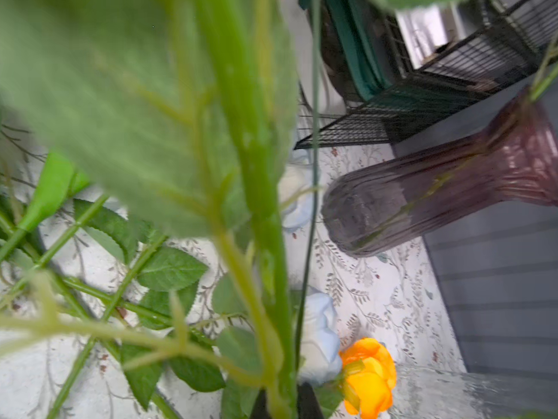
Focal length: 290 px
- Once the photo is flipped top to bottom, which side of the frame holds the orange bloom, left or right?
- right
- Relative to the orange bloom, is steering to the left a move away from or toward it?
- away from
